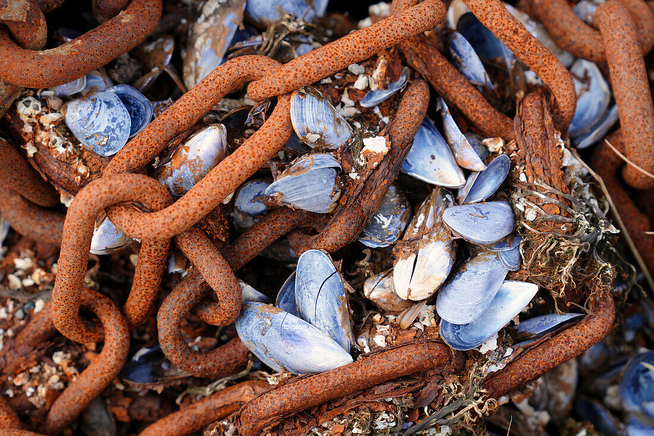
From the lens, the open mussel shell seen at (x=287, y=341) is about 21.7 cm away.
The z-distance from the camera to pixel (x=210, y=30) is 25.3 cm.
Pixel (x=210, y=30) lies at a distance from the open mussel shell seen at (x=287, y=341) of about 15.0 cm.
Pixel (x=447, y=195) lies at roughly 23.4 cm from the camera.
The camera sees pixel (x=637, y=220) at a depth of 26.7 cm.
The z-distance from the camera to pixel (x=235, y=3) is 25.5 cm.
